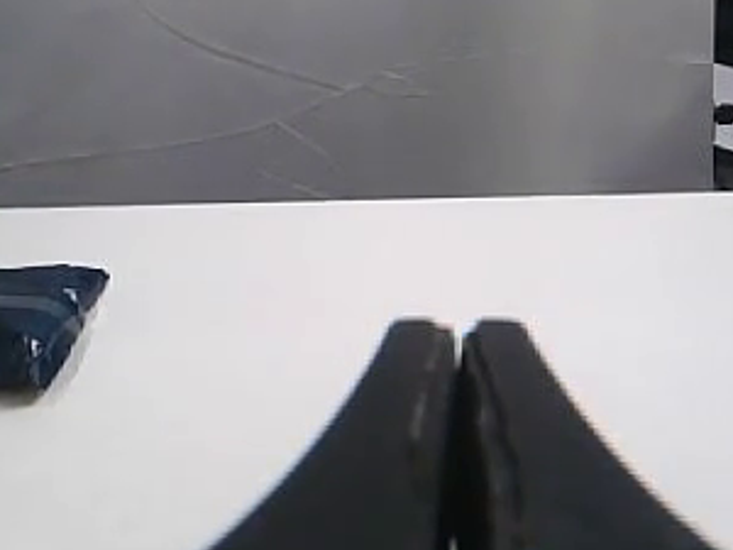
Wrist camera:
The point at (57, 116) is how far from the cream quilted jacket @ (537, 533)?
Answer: There isn't a cream quilted jacket in this view.
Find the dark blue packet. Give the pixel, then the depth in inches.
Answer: (10, 323), 21.9 inches
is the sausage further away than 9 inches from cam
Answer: I can't see the sausage here.
